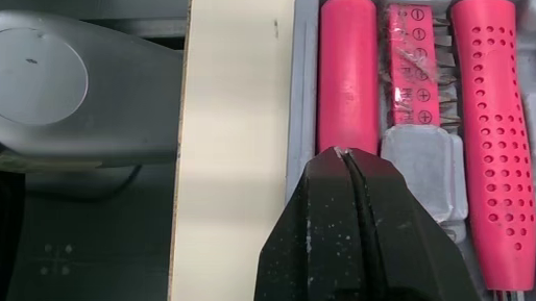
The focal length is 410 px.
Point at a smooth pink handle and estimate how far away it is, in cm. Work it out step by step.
Position in the image: (348, 69)
Edges: (318, 72), (378, 73)
Size in the image = √((378 − 318)² + (73 − 72)²) = 60 px
Physical size ≈ 2.1 cm
Depth = focal length × physical size / size in the image = 410 × 2.1 / 60 = 14.3 cm
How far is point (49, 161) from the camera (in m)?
0.228
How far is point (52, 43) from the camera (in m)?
0.224
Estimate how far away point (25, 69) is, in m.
0.212
